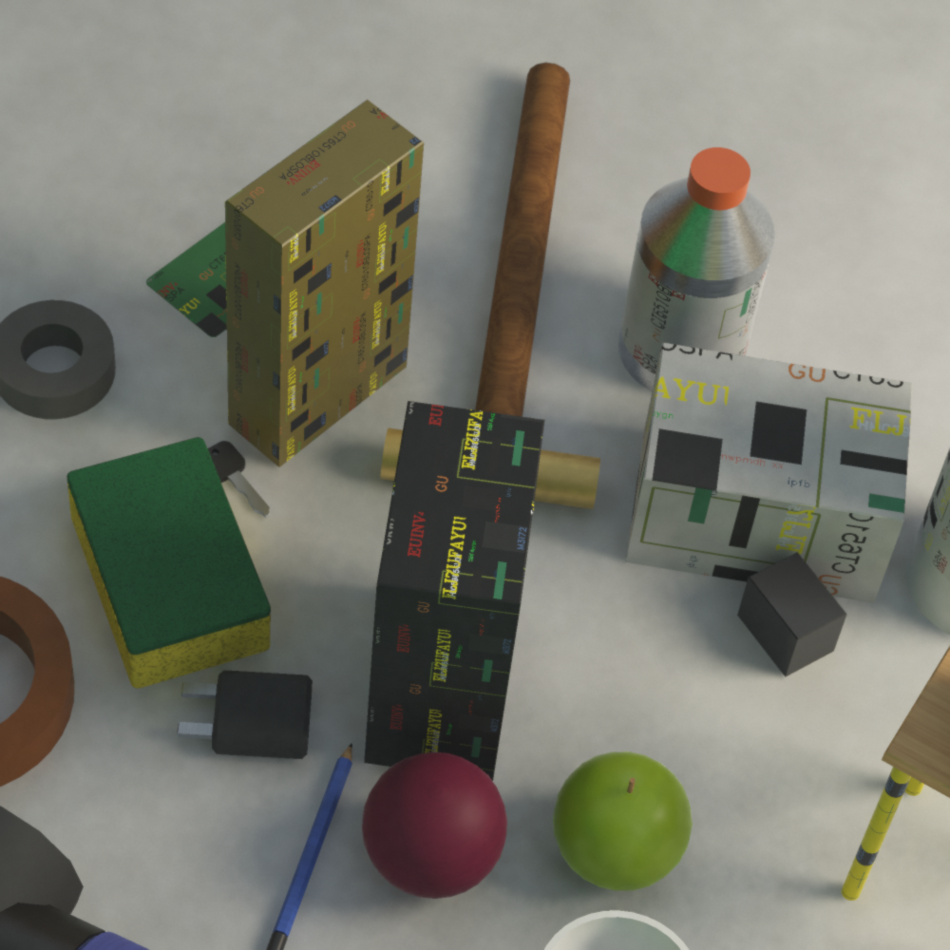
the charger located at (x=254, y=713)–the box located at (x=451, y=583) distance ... 0.17 meters
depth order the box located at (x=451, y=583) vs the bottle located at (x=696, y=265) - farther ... The bottle
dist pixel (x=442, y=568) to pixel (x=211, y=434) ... 0.27 meters
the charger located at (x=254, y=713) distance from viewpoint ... 1.24 meters
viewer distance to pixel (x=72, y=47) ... 1.50 meters
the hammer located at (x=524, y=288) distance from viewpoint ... 1.39 meters
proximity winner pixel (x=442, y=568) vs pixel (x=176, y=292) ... Pixel (x=442, y=568)
